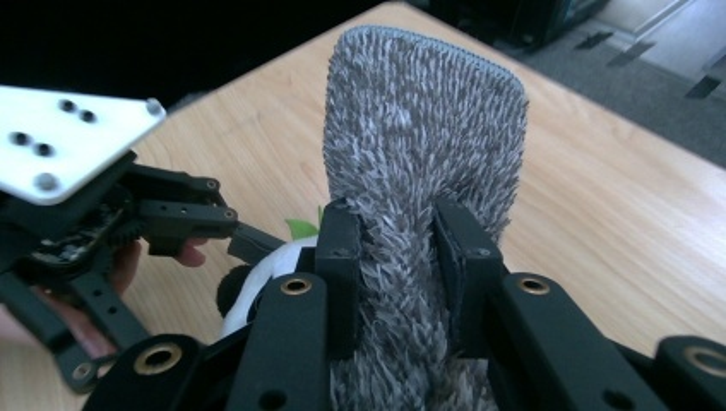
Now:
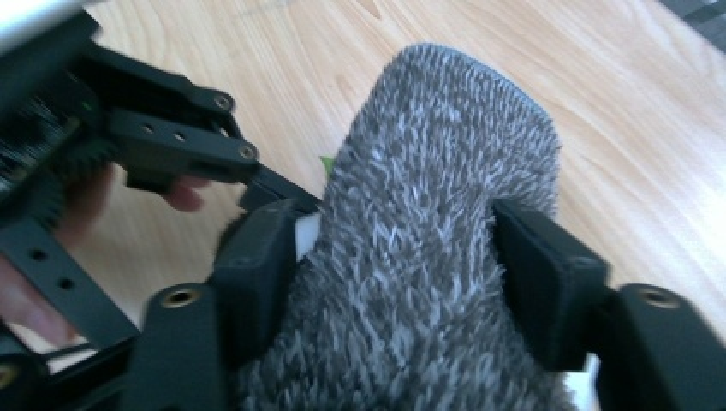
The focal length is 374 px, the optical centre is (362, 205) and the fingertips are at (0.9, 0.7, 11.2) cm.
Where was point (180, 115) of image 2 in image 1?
[184, 198]
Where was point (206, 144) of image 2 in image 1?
[202, 213]
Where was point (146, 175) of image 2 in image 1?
[163, 243]
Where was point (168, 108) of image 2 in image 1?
[176, 195]
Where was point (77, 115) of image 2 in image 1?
[122, 206]
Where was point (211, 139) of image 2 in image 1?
[205, 209]
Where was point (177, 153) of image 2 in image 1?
[183, 221]
